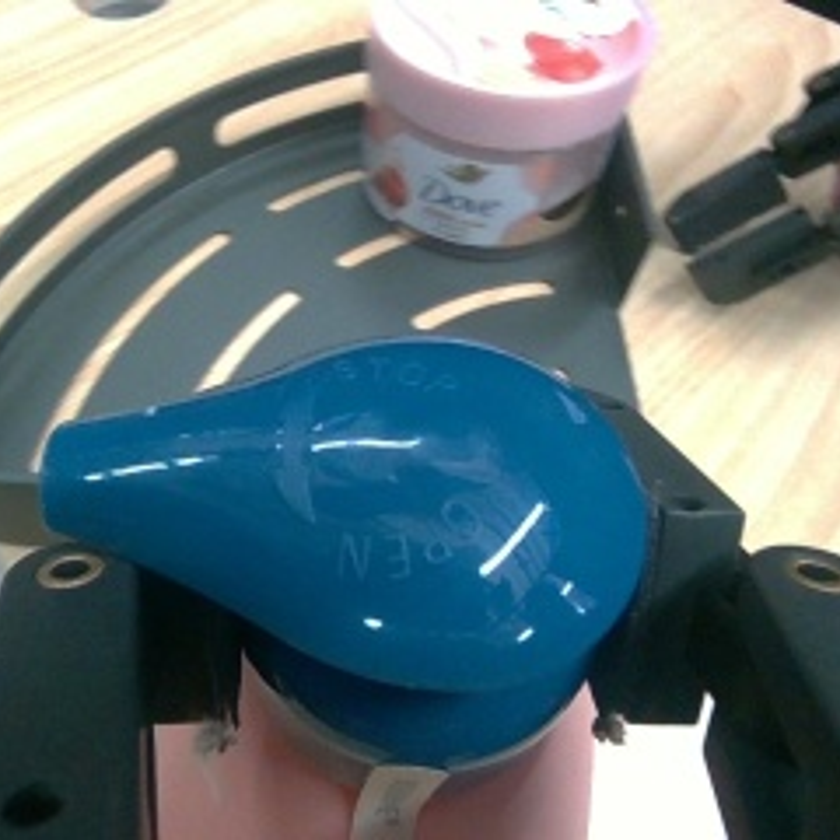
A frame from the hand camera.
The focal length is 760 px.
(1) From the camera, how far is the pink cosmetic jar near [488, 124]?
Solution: The distance between the lens and the pink cosmetic jar near [488, 124] is 24.1cm.
